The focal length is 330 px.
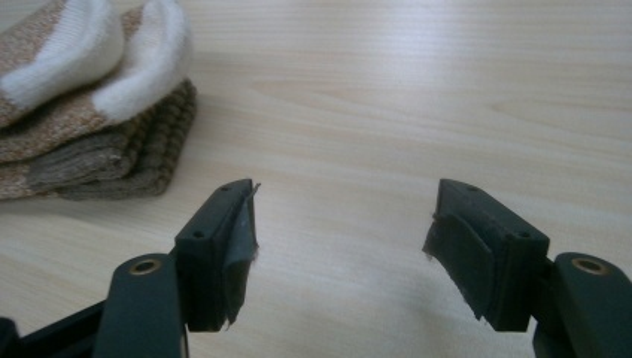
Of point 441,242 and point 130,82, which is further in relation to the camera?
point 130,82

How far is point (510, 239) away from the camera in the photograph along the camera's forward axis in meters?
0.063

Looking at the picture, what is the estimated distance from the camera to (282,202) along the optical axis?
6.37 inches

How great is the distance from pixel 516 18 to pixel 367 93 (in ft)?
0.357

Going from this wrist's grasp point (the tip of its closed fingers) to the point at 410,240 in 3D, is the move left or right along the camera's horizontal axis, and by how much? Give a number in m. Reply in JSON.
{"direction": "right", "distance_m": 0.032}

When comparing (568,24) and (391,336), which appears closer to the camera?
(391,336)

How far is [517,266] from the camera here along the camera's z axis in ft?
0.211

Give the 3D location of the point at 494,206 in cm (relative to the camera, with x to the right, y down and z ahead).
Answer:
(4.1, 0.6, 7.4)

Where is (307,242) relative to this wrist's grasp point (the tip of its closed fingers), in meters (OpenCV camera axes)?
(-0.012, 0.023, 0.036)

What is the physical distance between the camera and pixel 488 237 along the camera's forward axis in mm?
70

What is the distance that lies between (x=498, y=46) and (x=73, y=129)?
0.759 ft

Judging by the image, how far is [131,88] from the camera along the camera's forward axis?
0.470 ft

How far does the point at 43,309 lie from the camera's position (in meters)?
0.153

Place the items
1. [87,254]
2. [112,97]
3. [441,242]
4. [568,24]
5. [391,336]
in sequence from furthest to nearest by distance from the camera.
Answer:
[568,24] > [87,254] > [112,97] > [391,336] > [441,242]

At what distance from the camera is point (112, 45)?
15.0cm

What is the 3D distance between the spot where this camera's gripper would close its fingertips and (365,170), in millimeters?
54

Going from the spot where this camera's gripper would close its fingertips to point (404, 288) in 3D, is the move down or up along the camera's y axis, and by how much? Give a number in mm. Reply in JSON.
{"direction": "down", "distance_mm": 38}

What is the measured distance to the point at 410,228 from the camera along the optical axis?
14.3 centimetres

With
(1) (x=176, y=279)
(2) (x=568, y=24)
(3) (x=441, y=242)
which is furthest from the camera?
(2) (x=568, y=24)

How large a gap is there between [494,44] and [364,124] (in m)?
0.097

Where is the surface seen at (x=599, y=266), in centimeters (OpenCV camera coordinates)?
(5.5, 1.7, 6.2)

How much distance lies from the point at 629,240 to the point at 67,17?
277 mm

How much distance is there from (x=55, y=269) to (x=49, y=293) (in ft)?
0.040

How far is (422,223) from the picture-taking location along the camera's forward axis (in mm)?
143

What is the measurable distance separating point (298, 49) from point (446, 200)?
0.172 m

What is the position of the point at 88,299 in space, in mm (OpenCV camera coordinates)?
(-108, 57, 152)
